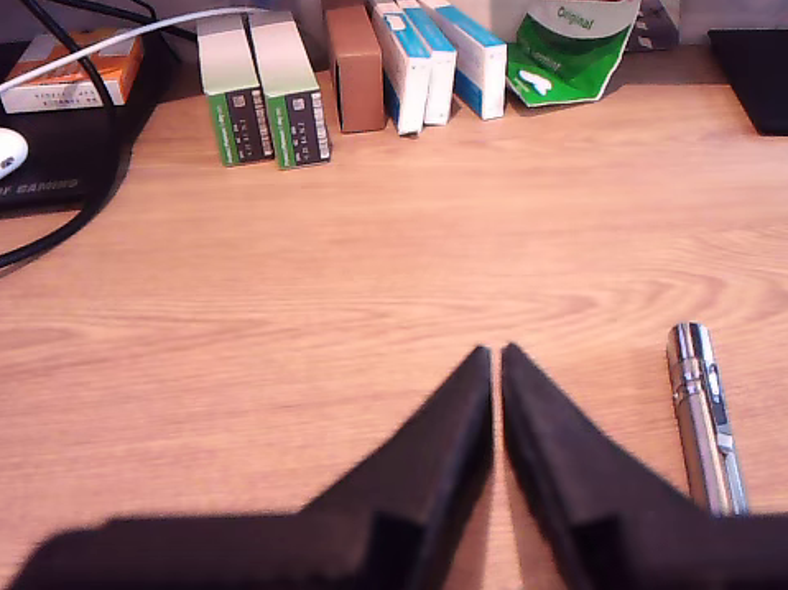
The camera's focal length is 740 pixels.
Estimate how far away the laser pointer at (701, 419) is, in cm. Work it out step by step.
Actual span ≈ 1.8 cm
Edge pixels: (679, 424), (727, 415)
Span in pixels = √((727 − 679)² + (424 − 415)²) = 49 px
Depth = focal length × actual span ÷ span in pixels = 740 × 1.8 ÷ 49 = 27.2 cm
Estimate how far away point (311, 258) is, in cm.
37.1
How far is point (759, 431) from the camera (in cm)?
27.6
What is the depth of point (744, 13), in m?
0.616
